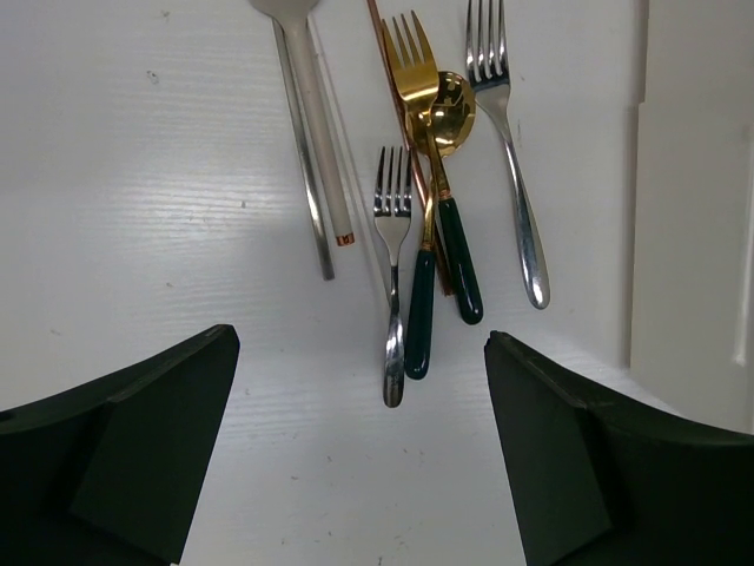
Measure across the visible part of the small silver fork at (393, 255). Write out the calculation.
Actual span ≈ 16.4 cm
Opposite edges: (393, 147), (393, 407)
Apparent span = 407 - 147 = 260 px
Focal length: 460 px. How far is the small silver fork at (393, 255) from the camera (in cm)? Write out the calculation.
Depth = focal length × actual span / apparent span = 460 × 16.4 / 260 = 29.0 cm
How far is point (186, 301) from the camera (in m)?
0.276
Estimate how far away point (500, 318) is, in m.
0.308
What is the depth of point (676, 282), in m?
0.277
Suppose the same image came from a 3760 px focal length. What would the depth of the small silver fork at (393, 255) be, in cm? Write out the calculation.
Depth = focal length × actual span / apparent span = 3760 × 16.4 / 260 = 237.2 cm
